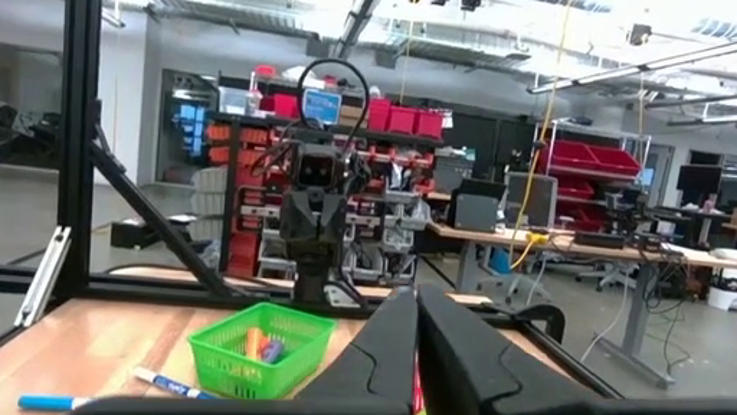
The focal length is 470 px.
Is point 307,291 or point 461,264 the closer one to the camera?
point 307,291

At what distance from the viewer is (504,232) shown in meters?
2.40

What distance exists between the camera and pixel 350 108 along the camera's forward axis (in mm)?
2267

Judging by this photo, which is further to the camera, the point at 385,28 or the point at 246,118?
the point at 385,28

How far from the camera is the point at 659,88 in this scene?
16.301ft

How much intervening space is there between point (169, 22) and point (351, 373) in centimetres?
543.3

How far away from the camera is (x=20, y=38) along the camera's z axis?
428.8 centimetres

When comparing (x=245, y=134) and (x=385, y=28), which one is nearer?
(x=245, y=134)

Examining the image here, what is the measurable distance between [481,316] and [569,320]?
2869 mm

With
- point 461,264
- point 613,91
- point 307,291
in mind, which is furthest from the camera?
point 613,91

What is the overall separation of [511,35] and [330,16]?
5.750ft

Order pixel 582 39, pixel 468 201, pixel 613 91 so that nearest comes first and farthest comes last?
pixel 468 201, pixel 582 39, pixel 613 91

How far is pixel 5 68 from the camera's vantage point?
4.29 m

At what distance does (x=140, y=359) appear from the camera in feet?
1.74

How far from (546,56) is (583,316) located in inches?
105.99

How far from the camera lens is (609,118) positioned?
5.06 meters

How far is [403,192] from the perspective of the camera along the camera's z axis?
2.23m

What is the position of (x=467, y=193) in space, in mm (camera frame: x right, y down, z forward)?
(497, -67, 2351)

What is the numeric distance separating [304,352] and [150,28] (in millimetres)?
5088

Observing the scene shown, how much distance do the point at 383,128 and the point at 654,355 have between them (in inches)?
87.56

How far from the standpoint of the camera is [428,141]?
225.5cm

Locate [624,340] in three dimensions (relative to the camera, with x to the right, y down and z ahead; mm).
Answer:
(1557, 813, 2794)

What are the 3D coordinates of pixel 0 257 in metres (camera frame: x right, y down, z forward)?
(-2.249, 0.304, 2.787)
